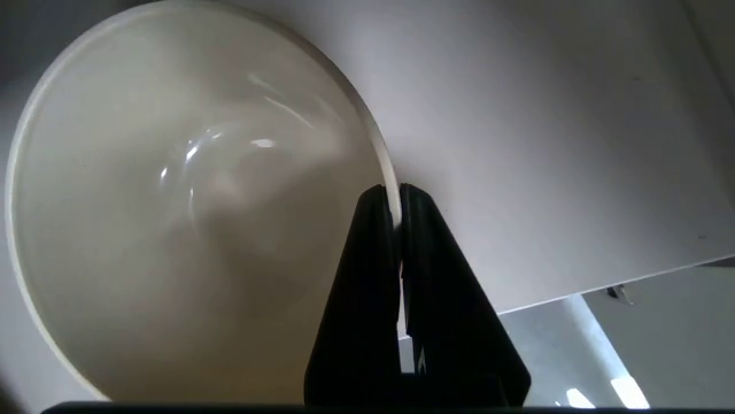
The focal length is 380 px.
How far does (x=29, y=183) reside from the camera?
0.471 feet

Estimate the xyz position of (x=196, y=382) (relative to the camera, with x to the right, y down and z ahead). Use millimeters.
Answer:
(-71, 75, 157)

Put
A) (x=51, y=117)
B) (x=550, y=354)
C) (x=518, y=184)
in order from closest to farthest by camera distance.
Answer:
(x=51, y=117)
(x=518, y=184)
(x=550, y=354)

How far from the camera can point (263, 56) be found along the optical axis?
0.470ft

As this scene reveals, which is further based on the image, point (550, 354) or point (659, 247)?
point (550, 354)

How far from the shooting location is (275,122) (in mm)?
178

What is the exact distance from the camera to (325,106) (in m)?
0.155

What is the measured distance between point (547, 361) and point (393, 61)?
19.62 inches

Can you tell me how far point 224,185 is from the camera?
192 millimetres

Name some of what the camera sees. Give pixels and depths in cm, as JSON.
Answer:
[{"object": "bowl", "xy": [172, 197], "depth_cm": 18.6}]

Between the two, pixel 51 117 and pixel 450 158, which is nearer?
pixel 51 117

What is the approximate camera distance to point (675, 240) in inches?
6.51

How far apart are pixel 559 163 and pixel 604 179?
2.1 centimetres

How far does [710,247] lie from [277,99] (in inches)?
7.88

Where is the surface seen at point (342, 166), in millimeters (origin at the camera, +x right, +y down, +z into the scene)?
(-11, -18, 170)

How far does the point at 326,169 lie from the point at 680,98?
16.8cm

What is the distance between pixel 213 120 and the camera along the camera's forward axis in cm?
17.9

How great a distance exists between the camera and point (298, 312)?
0.591 ft
